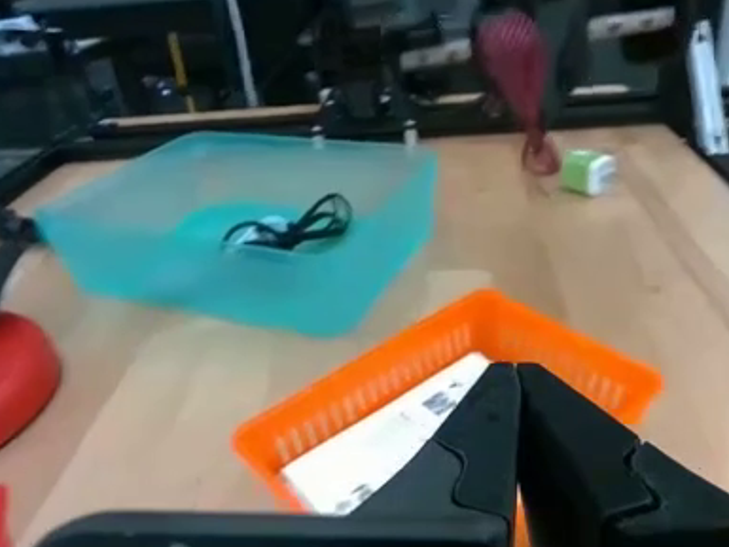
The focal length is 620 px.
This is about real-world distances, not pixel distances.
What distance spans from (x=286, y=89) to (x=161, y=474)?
2.740ft

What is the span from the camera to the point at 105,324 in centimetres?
45.4

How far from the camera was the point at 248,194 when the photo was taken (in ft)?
1.97

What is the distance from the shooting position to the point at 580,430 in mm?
73

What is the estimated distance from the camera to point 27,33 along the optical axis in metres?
1.94

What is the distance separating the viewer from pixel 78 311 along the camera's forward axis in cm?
47.4

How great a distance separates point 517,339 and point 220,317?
220 mm

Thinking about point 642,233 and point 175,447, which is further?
point 642,233

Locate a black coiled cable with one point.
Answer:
(292,229)

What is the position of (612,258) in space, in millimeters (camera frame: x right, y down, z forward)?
(190, -12, 448)

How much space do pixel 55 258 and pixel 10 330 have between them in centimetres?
15.8

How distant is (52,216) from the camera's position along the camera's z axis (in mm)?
461

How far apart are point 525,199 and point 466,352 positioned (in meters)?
0.27

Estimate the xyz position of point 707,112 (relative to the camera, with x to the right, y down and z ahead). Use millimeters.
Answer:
(363, -171, 608)

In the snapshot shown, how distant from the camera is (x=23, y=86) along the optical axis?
3.36m

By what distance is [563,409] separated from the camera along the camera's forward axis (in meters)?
0.08

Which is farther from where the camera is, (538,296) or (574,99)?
(574,99)
